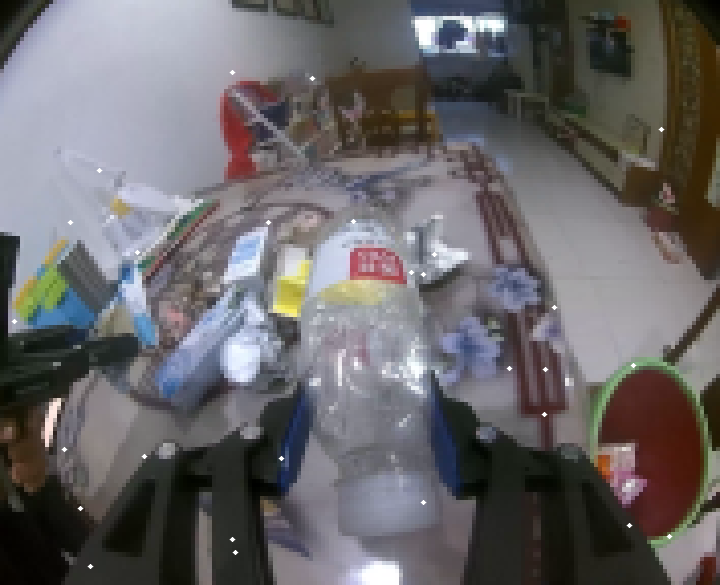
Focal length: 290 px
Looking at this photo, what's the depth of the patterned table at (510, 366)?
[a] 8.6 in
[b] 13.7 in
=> [a]
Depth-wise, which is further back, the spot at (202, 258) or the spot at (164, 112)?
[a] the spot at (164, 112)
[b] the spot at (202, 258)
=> [a]
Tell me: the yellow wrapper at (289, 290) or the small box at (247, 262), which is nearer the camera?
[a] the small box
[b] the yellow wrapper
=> [b]
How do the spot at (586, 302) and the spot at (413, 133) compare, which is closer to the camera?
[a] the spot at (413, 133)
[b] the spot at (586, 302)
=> [b]
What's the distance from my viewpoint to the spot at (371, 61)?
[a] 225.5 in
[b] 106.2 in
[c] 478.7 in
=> [b]
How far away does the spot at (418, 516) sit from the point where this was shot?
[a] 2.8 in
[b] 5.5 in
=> [a]
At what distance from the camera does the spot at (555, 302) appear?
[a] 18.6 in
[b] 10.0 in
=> [b]
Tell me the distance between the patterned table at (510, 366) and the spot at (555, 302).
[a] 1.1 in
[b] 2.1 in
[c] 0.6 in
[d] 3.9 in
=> [d]
